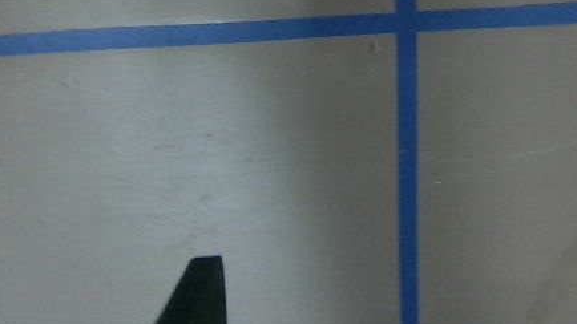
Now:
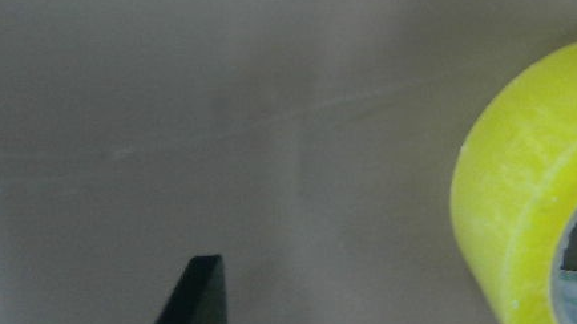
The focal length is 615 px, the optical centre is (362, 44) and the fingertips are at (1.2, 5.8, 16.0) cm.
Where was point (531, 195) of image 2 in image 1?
out of view
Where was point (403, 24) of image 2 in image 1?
out of view
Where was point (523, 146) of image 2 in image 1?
out of view
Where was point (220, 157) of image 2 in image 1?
[572, 156]
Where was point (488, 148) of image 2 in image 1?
out of view
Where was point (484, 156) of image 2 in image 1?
out of view
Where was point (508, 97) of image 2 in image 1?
out of view
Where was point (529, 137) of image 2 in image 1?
out of view
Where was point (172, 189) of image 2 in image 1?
[543, 177]
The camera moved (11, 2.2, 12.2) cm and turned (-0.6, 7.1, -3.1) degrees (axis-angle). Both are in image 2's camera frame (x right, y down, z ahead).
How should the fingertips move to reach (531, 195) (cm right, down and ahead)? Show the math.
Same point in image 1: out of view, so can't triangulate
Depth by eye: about 17.4 cm
Right of the camera = (x - centre x) * depth / focal length = (531 - 362) * 17.4 / 615 = 4.8 cm
Down from the camera = (y - centre y) * depth / focal length = (195 - 44) * 17.4 / 615 = 4.3 cm
Offset = (right, down, depth) - fingertips = (4.8, 4.3, 17.4) - (1.2, 5.8, 16.0) = (3.6, -1.5, 1.4) cm
If I closed now, would that point be between the fingertips? maybe
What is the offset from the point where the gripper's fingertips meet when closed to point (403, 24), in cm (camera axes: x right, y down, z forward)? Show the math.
Same point in image 1: out of view, so can't triangulate
Depth by eye: about 20.0 cm
Right of the camera = (x - centre x) * depth / focal length = (403 - 362) * 20.0 / 615 = 1.3 cm
Down from the camera = (y - centre y) * depth / focal length = (24 - 44) * 20.0 / 615 = -0.7 cm
Offset = (right, down, depth) - fingertips = (1.3, -0.7, 20.0) - (1.2, 5.8, 16.0) = (0.1, -6.5, 4.0) cm
If I closed now, would that point be between the fingertips? no
